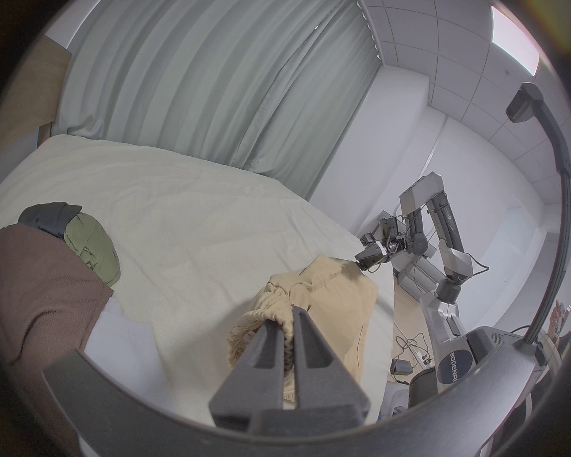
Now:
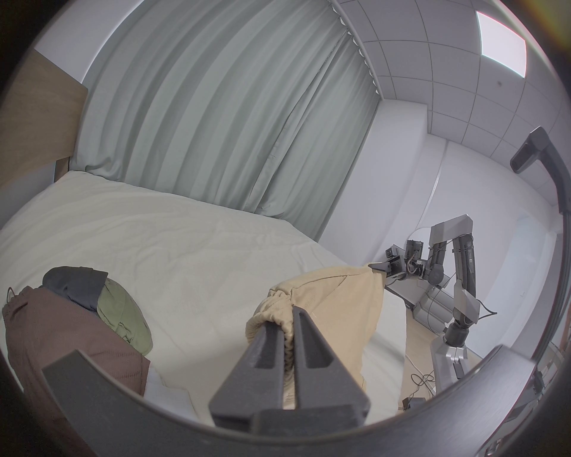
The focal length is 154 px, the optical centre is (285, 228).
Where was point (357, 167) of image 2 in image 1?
[351, 129]
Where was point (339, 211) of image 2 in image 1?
[330, 173]
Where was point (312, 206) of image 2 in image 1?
[302, 166]
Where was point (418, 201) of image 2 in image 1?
[411, 171]
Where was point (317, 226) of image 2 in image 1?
[308, 185]
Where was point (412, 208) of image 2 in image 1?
[404, 177]
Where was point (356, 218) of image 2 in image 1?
[347, 182]
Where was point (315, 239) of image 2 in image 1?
[306, 197]
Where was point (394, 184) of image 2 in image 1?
[388, 150]
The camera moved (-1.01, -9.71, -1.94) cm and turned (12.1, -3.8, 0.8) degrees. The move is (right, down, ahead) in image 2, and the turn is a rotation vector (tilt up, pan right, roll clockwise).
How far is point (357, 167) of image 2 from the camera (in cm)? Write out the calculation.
Match in image 1: (351, 129)
Lens distortion: too large to triangulate
Estimated depth ~ 210.8 cm
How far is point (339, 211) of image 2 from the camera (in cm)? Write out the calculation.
Match in image 1: (330, 173)
Lens distortion: small
With the camera's turn undone = (330, 173) rotated by (-12.1, 3.8, -0.8) degrees = (338, 206)
Parallax in y = 206 - 211 = -5 px, too small to triangulate
Estimated depth ~ 223.9 cm
